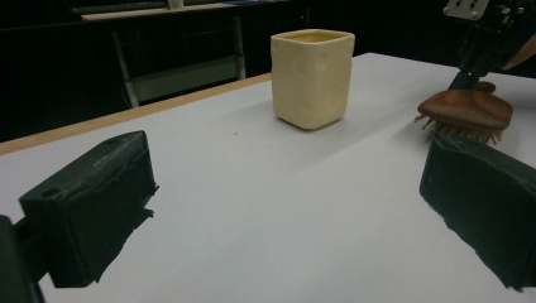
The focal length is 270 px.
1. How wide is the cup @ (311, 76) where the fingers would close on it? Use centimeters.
9.6 cm or so.
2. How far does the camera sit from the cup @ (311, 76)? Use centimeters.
30.8 cm, roughly.
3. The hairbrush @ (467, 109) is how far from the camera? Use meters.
Roughly 0.295 m from the viewpoint.
